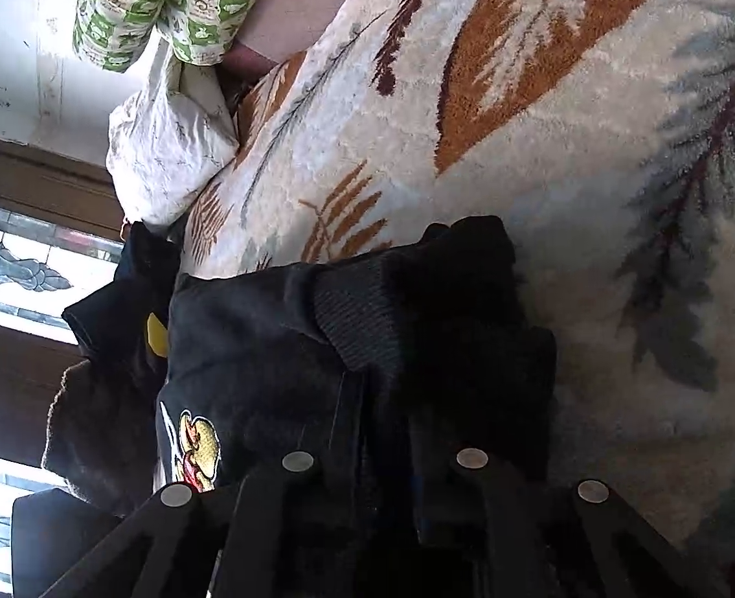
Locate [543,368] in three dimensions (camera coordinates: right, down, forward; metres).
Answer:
(0.055, 0.022, 0.115)

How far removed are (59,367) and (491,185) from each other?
1.294 m

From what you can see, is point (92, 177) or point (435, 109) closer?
point (435, 109)

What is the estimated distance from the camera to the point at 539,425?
113 mm

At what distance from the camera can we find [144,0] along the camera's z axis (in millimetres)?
259

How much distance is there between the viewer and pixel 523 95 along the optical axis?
149 millimetres

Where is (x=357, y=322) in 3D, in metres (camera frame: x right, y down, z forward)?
(-0.003, 0.008, 0.132)

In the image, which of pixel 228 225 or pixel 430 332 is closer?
pixel 430 332

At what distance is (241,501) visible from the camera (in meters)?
0.069

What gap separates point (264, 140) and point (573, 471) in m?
0.440

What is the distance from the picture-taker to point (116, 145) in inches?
25.61

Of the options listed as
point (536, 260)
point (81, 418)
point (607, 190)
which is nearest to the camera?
point (607, 190)

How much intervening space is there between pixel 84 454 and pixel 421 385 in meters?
0.690

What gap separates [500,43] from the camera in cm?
16.2

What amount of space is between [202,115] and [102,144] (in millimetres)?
954

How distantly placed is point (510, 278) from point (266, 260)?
239 millimetres

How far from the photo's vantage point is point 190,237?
1.941 feet

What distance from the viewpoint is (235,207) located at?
1.464 ft

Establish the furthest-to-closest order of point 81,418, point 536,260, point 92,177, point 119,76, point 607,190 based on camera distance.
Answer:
point 92,177, point 119,76, point 81,418, point 536,260, point 607,190

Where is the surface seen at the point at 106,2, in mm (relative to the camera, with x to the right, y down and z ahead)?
(-264, -287, 246)

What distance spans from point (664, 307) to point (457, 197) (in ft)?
0.341

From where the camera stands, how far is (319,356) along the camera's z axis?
0.500 ft

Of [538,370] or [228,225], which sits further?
[228,225]
